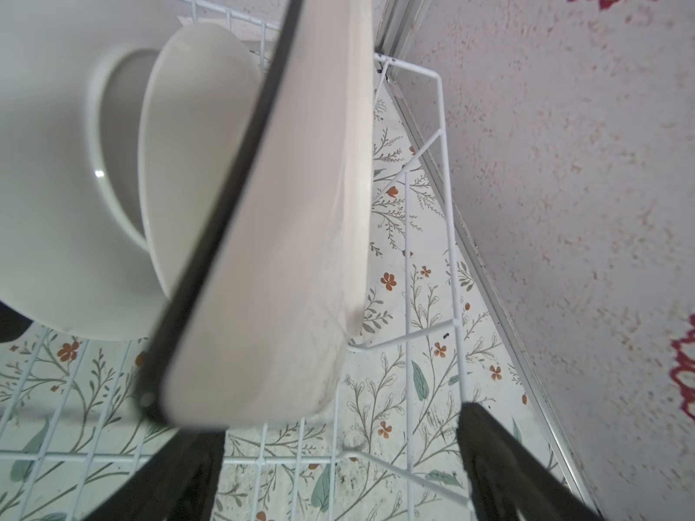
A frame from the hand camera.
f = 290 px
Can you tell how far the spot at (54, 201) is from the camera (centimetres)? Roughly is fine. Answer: About 11 cm.
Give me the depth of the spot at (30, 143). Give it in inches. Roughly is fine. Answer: Looks like 4 in.
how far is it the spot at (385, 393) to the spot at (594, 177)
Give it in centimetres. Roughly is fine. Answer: approx 27 cm
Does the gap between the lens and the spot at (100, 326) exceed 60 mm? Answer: yes
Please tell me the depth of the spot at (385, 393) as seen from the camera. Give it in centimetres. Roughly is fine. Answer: Roughly 26 cm.
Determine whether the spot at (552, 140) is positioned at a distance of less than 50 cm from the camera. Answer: yes
